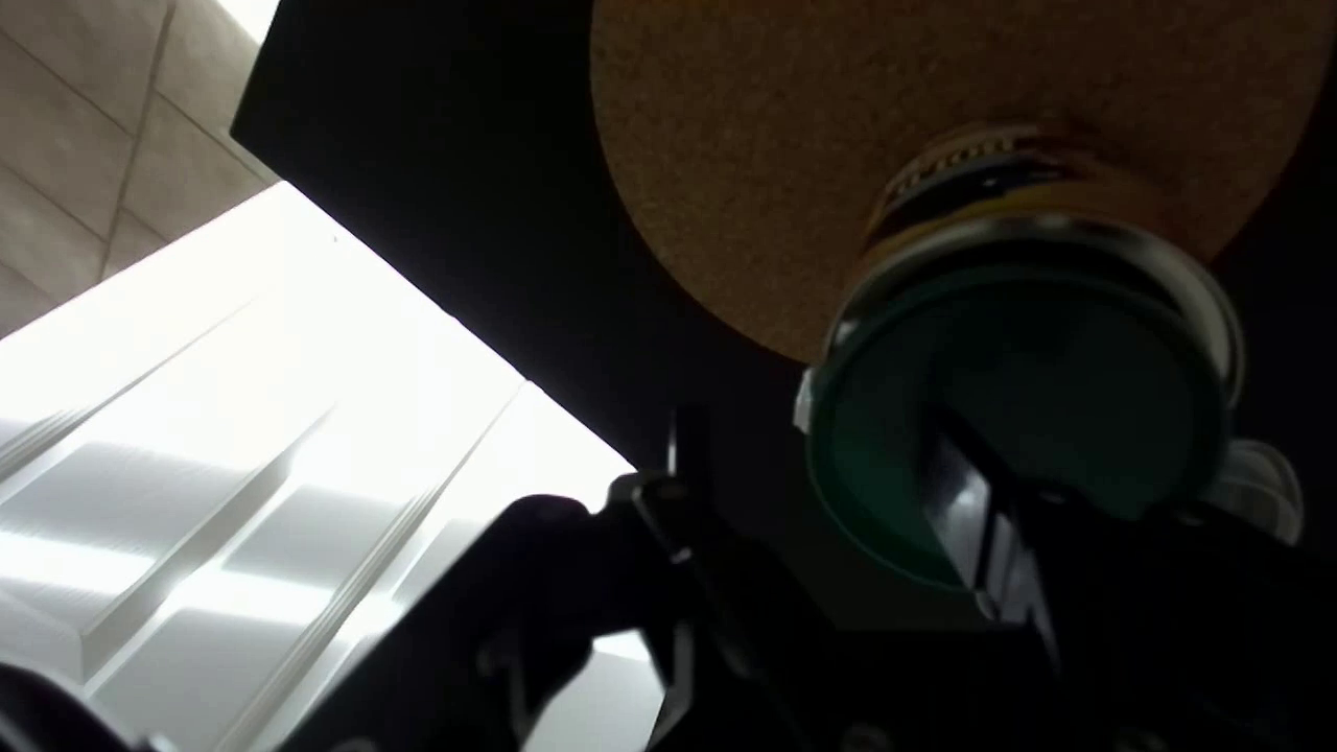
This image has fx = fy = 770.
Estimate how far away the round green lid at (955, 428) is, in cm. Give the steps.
Physical size: about 7.5 cm
Edge pixels: (813, 484), (1191, 337)
Size in the image = sqrt((1191 - 813)^2 + (484 - 337)^2) = 406 px
Distance from the camera = focal length * physical size / size in the image = 770 * 7.5 / 406 = 14.2 cm
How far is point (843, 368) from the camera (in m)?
0.152
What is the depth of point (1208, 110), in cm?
18.1
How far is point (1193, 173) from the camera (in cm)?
19.0
